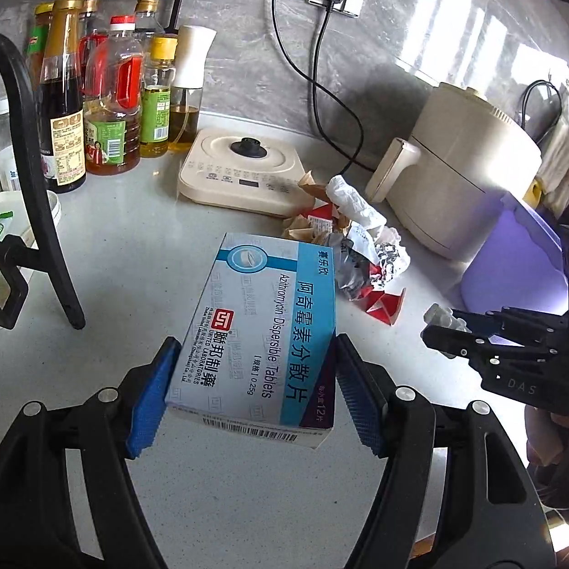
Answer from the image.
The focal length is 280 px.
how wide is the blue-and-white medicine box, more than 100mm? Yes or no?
No
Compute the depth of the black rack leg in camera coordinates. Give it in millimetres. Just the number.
106
